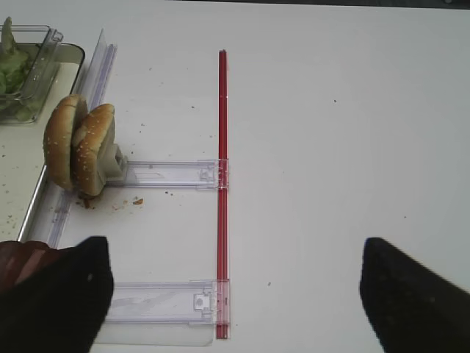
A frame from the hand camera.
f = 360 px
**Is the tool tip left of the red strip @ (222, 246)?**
No.

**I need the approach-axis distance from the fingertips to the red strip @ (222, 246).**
Close to 20.3 centimetres.

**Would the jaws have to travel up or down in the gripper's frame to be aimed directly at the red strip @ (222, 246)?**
It's down in the gripper's frame.

